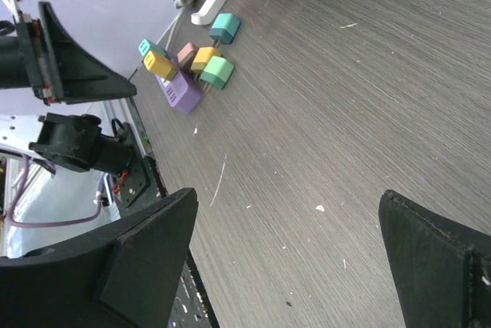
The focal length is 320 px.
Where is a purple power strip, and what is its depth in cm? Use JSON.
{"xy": [183, 93], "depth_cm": 52.8}
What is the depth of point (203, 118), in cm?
52.5
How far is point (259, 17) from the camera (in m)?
0.53
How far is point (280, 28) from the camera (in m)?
0.48
